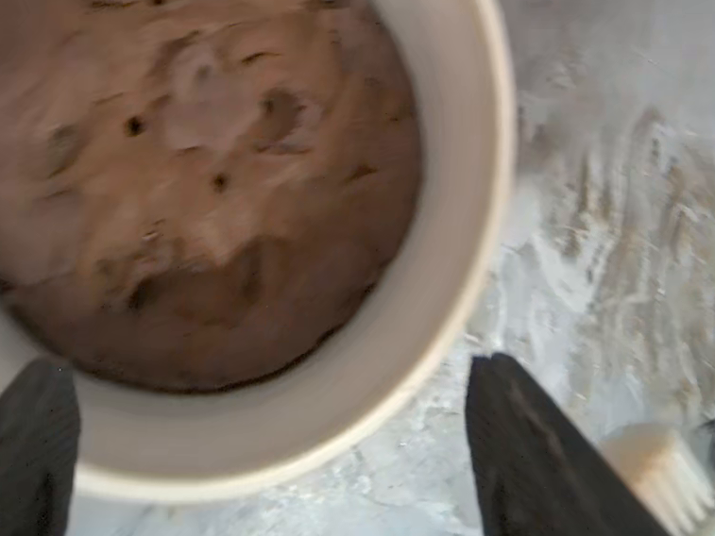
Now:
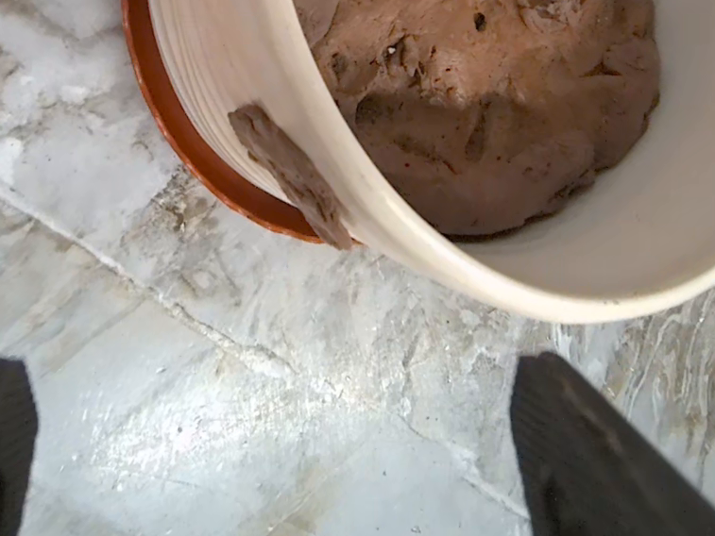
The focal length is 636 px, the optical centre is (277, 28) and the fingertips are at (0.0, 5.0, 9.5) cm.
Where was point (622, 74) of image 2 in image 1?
[378, 169]
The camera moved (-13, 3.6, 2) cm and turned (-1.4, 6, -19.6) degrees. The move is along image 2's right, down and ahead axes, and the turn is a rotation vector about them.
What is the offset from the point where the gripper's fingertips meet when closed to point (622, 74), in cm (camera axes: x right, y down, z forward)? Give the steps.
Same point in image 1: (378, 169)
Lens distortion: small
With the camera's turn undone = (378, 169) rotated by (1.4, -6, 19.6) degrees = (262, 166)
Parallax in x = 262 - 622 = -360 px
Pixels from centre = 262 - 277 = -15 px
Depth = (focal length × move right - pixels from centre × move ahead) / parallax = (636 × (-13) - (-15) × 2) / (-360) = (-8268 - (-30)) / (-360) = -8238 / (-360) = 22.9 cm
Right of the camera ≈ 12.5 cm
Down from the camera ≈ 1.5 cm
From the fingertips = (right, down, depth) - fingertips = (12.5, 1.5, 22.9) - (0.0, 5.0, 9.5) = (12.5, -3.5, 13.4) cm
Is that point where the fingertips would close? no
